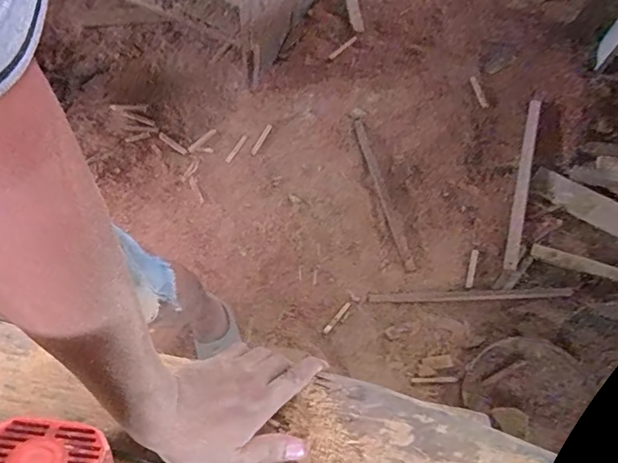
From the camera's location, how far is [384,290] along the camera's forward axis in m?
1.313

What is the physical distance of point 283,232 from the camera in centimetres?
135.4

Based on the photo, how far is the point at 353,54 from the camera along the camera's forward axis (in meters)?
1.616

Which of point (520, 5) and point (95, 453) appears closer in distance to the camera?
point (95, 453)

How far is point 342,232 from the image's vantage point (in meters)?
1.378

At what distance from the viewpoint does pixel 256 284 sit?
4.200ft

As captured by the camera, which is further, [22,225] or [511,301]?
[511,301]

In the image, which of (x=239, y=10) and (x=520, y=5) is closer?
(x=239, y=10)

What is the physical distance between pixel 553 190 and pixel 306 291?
2.456 feet

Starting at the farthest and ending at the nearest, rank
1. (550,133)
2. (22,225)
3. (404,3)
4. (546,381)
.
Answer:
(404,3) > (550,133) > (546,381) > (22,225)

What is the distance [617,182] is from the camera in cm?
147.9

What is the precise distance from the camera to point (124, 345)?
314 mm

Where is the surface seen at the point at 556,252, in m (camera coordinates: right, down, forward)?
(0.631, 0.061, 1.385)

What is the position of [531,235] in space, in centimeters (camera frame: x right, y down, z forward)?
(58.0, 1.7, 140.9)

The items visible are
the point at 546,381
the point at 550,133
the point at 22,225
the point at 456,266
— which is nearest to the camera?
the point at 22,225

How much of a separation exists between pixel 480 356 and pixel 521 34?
1090 millimetres

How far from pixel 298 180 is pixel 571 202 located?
738 mm

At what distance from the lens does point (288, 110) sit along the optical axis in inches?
61.70

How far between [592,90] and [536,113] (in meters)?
0.168

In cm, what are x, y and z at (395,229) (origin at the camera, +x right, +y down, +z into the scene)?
(22.9, -0.2, 140.4)

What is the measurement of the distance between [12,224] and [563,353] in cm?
130.0

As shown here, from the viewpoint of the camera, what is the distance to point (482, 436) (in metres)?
0.455

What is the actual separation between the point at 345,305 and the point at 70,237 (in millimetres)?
1068
